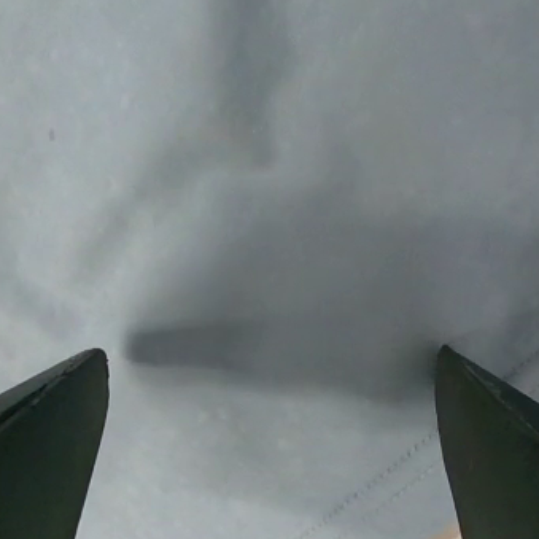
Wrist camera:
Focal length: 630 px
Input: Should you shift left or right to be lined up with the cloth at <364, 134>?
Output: right
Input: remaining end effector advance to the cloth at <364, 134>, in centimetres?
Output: 2.7
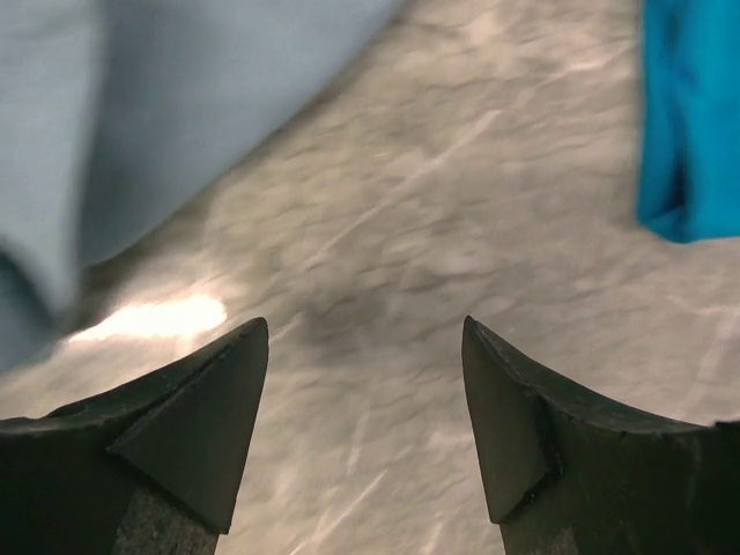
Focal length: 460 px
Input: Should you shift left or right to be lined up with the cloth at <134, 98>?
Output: left
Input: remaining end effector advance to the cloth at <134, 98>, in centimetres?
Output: 5.8
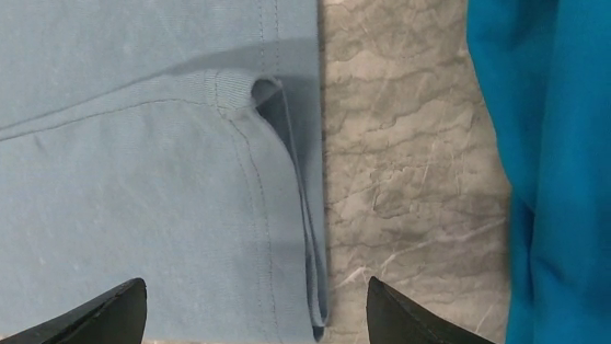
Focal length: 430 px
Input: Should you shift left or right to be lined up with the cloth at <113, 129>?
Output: left
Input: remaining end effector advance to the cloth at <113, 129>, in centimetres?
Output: 8.9
